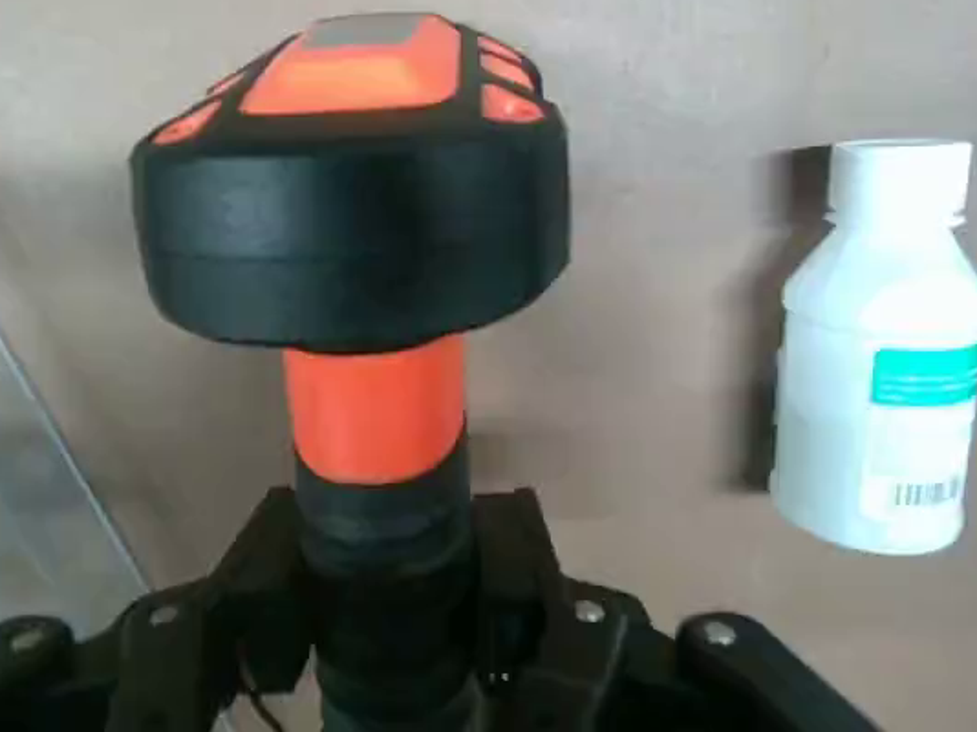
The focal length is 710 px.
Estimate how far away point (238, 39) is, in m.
0.186
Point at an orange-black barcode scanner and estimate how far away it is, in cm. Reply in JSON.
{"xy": [354, 205], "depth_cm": 7.5}
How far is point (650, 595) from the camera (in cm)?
22.8
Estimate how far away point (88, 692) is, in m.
0.093
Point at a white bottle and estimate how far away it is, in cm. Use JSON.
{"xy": [890, 310], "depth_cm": 16.3}
